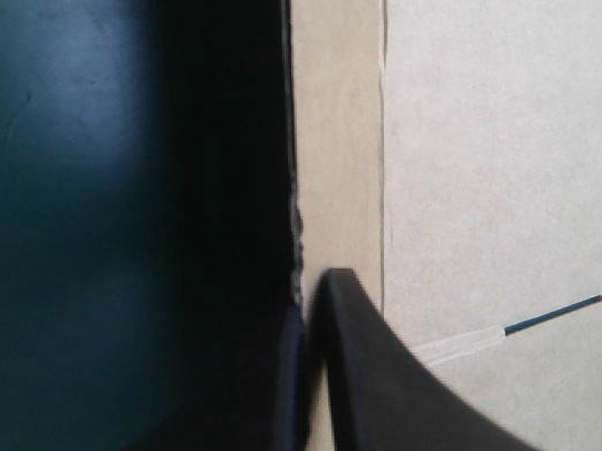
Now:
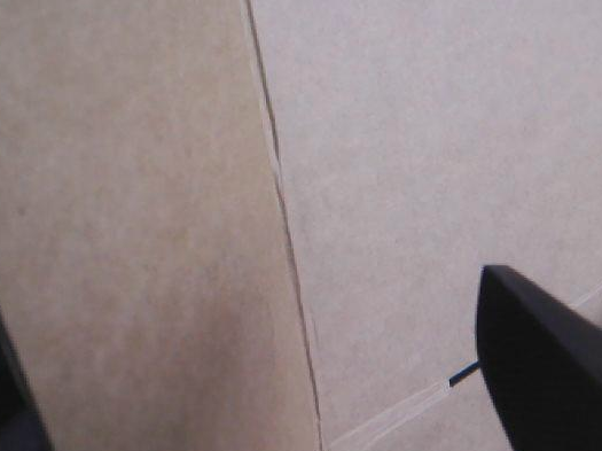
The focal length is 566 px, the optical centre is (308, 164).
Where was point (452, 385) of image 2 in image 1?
[507, 334]
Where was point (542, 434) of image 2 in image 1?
on the gripper
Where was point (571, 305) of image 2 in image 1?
out of view
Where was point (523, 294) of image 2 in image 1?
on the gripper
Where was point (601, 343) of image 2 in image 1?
on the gripper
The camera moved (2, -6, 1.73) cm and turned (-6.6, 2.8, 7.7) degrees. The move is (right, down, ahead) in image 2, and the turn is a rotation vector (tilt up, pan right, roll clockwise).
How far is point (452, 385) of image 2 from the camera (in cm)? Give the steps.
In image 1: (507, 334)
Lens distortion: small
With the camera's turn undone = (507, 334) rotated by (6.6, -2.8, -7.7) degrees = (488, 238)
Disparity in y = 238 - 385 = -147 px
Pixels from centre = 238 - 164 = 74 px
Depth = (focal length * move down - pixels from centre * move ahead) / disparity = (566 * (-6) - 74 * 1.73) / (-147) = (-3396 - 128.02) / (-147) = -3524.02 / (-147) = 24.0 cm
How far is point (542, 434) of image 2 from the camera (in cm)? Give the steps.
In image 1: it moves with the camera, so can't triangulate
Estimated depth: about 9.2 cm
